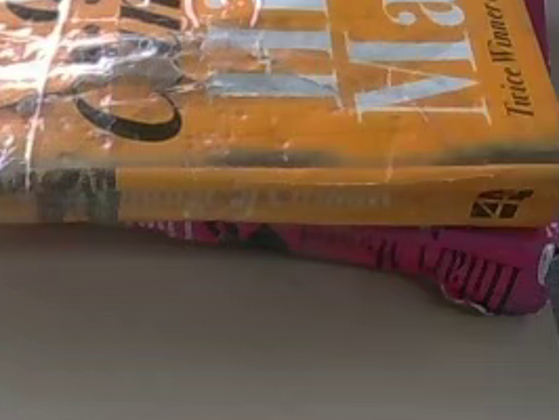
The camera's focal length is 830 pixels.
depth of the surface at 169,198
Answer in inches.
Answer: 7.7 inches
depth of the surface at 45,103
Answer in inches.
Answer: 7.8 inches
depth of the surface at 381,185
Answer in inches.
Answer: 7.8 inches
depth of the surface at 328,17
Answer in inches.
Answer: 9.0 inches
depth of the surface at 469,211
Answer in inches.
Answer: 8.2 inches
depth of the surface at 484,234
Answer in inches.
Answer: 8.4 inches
